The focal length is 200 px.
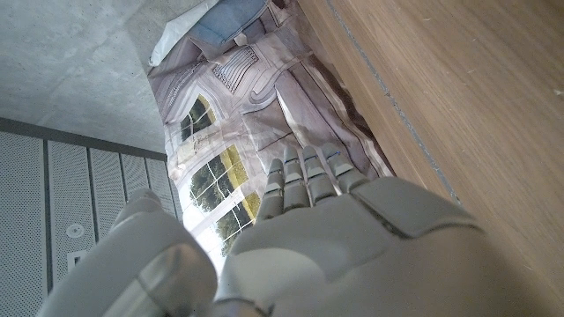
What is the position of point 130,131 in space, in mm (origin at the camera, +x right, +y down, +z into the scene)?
(-1095, -215, 1472)

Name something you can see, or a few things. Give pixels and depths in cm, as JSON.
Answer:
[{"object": "printed backdrop", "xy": [238, 132], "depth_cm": 76.2}]

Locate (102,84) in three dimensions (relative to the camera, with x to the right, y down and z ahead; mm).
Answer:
(-966, -396, 1090)

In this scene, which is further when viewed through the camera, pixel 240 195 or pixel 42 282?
pixel 42 282

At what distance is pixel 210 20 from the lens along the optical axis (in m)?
0.91

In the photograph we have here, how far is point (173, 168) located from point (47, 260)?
777 mm

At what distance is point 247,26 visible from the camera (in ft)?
2.93

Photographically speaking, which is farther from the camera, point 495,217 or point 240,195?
point 240,195

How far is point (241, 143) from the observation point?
0.73 meters

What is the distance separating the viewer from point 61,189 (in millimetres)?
1102

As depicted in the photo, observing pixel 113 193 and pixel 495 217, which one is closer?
pixel 495 217

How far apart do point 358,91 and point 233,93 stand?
19.88 inches

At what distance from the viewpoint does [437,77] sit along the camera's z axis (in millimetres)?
228

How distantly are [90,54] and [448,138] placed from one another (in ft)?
4.54

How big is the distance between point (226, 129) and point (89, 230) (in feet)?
3.48

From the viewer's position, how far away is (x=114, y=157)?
1446 mm

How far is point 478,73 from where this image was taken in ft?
0.58

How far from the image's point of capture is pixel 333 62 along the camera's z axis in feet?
2.29
